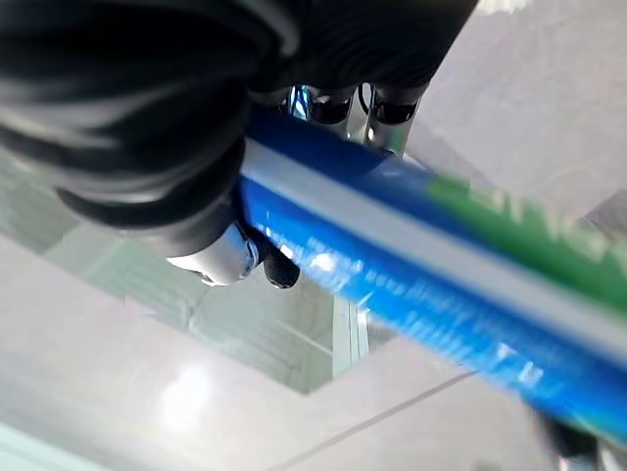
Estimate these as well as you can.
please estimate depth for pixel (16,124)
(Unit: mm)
~45 millimetres

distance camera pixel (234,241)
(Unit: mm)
~96 millimetres

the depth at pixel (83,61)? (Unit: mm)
~42 millimetres

